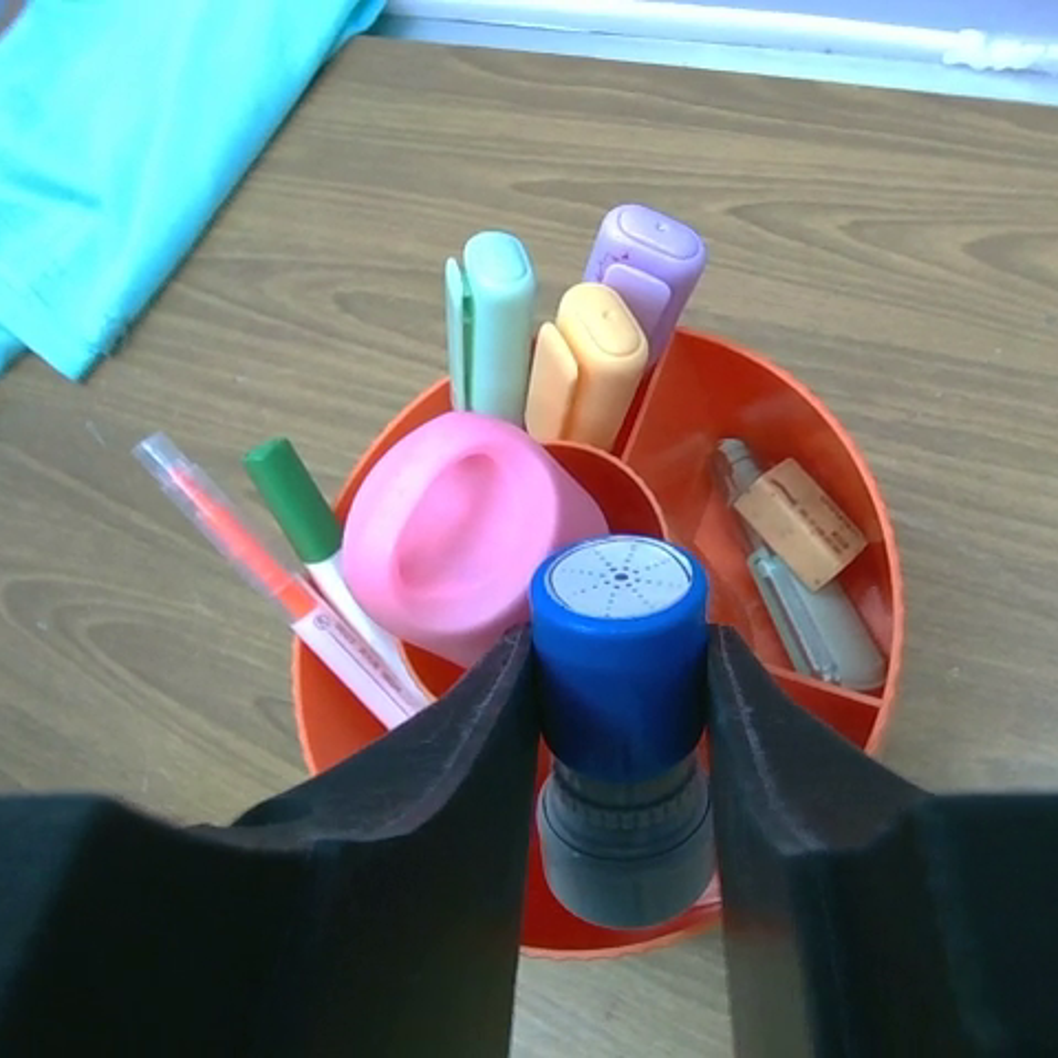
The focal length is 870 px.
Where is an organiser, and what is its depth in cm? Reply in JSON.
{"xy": [708, 391], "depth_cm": 23.3}
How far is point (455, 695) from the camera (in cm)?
11.1
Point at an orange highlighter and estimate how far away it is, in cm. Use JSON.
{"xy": [591, 353], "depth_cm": 17.5}
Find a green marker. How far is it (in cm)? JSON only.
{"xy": [303, 512], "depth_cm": 20.9}
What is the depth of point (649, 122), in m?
0.36
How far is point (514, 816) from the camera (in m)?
0.11
